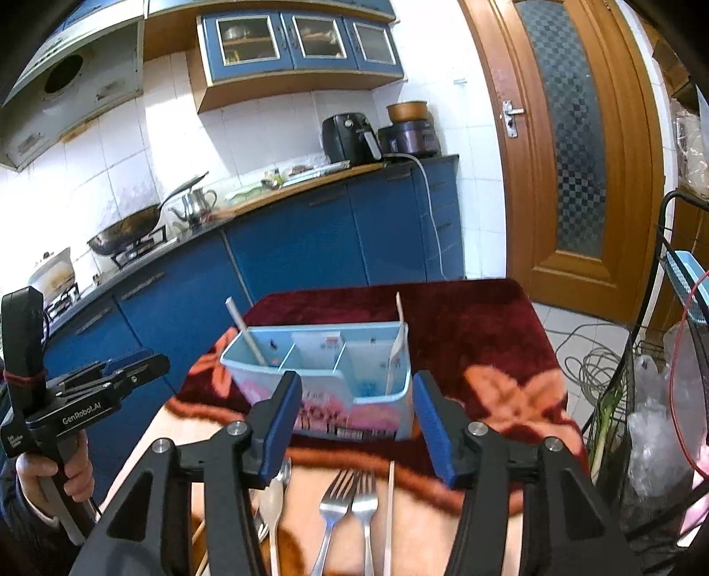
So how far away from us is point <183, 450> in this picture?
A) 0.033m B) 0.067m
B

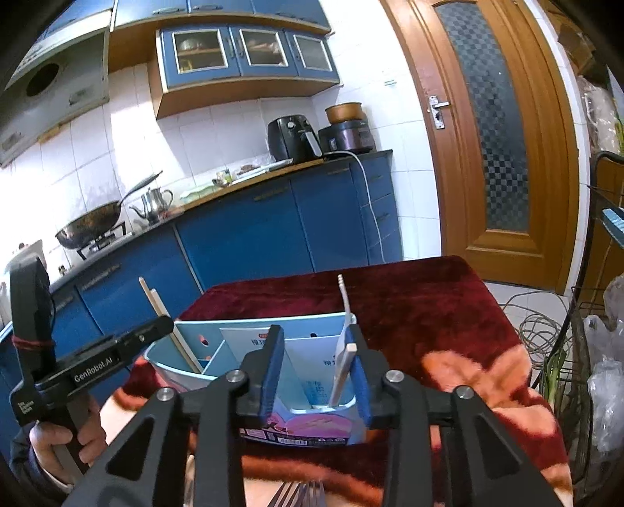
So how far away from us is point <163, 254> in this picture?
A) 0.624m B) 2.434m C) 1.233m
A

